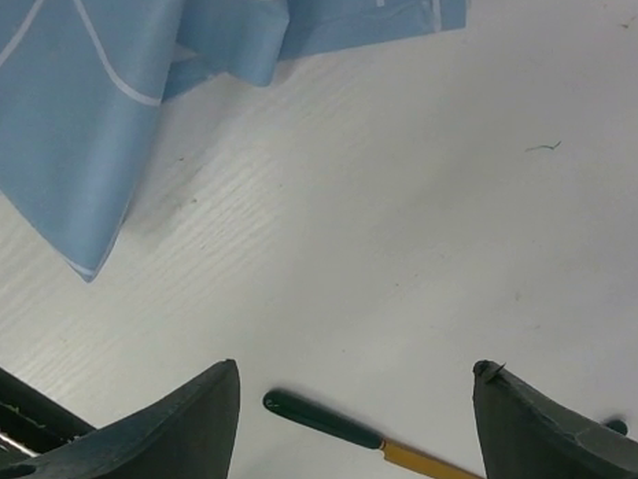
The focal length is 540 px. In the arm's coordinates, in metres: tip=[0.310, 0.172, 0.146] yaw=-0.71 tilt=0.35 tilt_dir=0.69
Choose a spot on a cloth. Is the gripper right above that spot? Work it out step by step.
Cloth: pixel (50, 72)
Spot straight below the gripper: (339, 201)
Error right in the picture ≈ -0.103 m
Error up in the picture ≈ 0.066 m
Picture right, in the arm's axes = (cos(yaw), sin(yaw)) = (cos(-0.71), sin(-0.71)) = (0.758, -0.652)
Picture up, in the arm's axes = (-sin(yaw), cos(yaw)) = (0.652, 0.758)
Move = error right × picture right + error up × picture up = -0.103 × (0.758, -0.652) + 0.066 × (0.652, 0.758) = (-0.035, 0.117) m
New position = tip + move = (0.310, 0.172) + (-0.035, 0.117) = (0.275, 0.289) m
Distance to move = √((-0.035)² + 0.117²) = 0.122 m
Lined up (within 0.02 m)? 0.122 ≥ 0.02, so no
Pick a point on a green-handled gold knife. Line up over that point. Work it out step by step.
Green-handled gold knife: pixel (284, 402)
Spot straight below the gripper: (339, 201)
Error right in the picture ≈ -0.035 m
Error up in the picture ≈ -0.125 m
Picture right, in the arm's axes = (cos(yaw), sin(yaw)) = (cos(-0.71), sin(-0.71)) = (0.758, -0.652)
Picture up, in the arm's axes = (-sin(yaw), cos(yaw)) = (0.652, 0.758)
Move = error right × picture right + error up × picture up = -0.035 × (0.758, -0.652) + (-0.125) × (0.652, 0.758) = (-0.108, -0.072) m
New position = tip + move = (0.310, 0.172) + (-0.108, -0.072) = (0.202, 0.100) m
Distance to move = √((-0.108)² + (-0.072)²) = 0.130 m
Lined up to begin with (within 0.02 m)? 0.130 ≥ 0.02, so no
